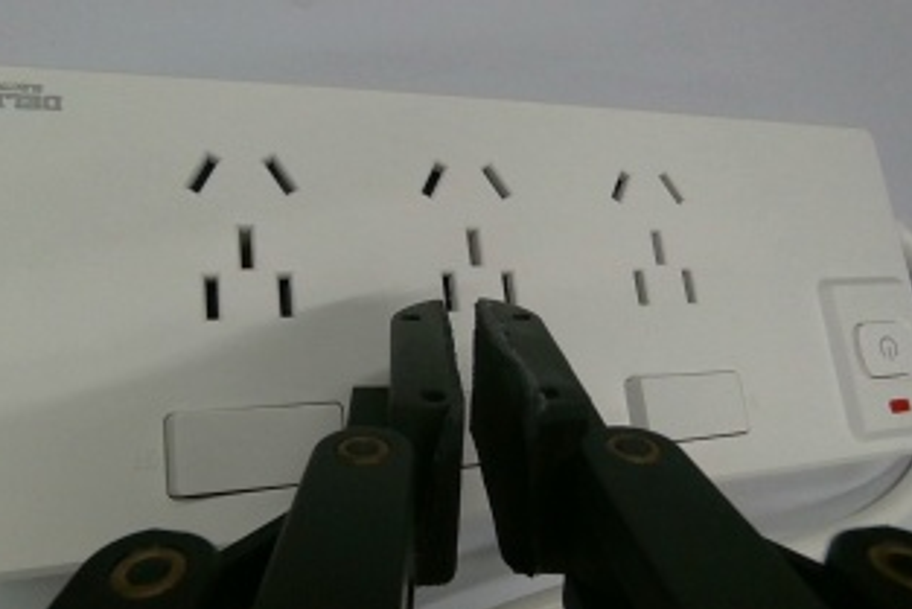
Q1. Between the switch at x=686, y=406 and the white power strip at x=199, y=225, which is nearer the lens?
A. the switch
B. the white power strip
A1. B

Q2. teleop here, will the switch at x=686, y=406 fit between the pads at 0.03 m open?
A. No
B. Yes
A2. B

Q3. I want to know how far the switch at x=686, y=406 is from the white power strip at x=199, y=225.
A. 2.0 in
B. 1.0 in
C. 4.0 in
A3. C

